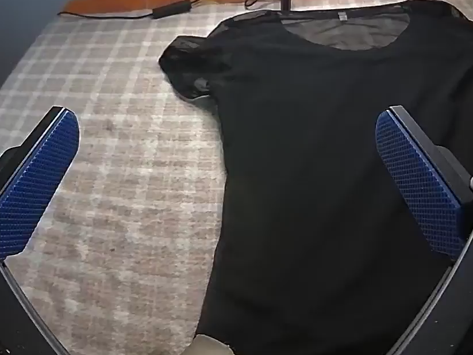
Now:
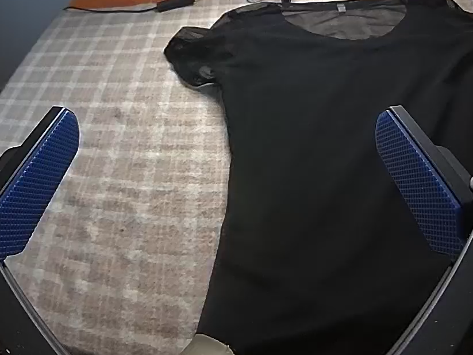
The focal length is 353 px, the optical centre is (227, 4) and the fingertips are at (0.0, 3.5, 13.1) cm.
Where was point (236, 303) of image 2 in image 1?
[230, 329]
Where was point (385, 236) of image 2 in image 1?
[387, 257]
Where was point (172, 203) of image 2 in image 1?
[164, 222]
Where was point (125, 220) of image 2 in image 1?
[116, 239]
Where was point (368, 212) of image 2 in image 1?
[370, 232]
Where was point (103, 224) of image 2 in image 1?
[93, 243]
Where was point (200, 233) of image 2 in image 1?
[193, 255]
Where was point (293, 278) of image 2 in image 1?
[289, 303]
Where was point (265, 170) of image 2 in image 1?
[262, 189]
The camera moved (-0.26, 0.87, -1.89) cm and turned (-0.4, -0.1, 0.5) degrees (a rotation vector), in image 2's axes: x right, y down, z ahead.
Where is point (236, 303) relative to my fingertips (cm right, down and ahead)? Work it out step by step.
In image 1: (230, 329)
Lens distortion: too large to triangulate
Depth by eye ≈ 19.1 cm
Right of the camera ≈ 0.6 cm
Down from the camera ≈ 22.2 cm
Offset = (right, down, depth) - fingertips = (0.6, 22.2, 19.1) - (0.0, 3.5, 13.1) = (0.6, 18.7, 6.0) cm
Between the fingers? no
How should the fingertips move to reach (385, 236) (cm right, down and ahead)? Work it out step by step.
In image 1: (387, 257)
Lens distortion: too large to triangulate
Depth by eye ≈ 22.3 cm
Right of the camera ≈ 13.1 cm
Down from the camera ≈ 19.2 cm
Offset = (right, down, depth) - fingertips = (13.1, 19.2, 22.3) - (0.0, 3.5, 13.1) = (13.1, 15.7, 9.2) cm
Between the fingers? no
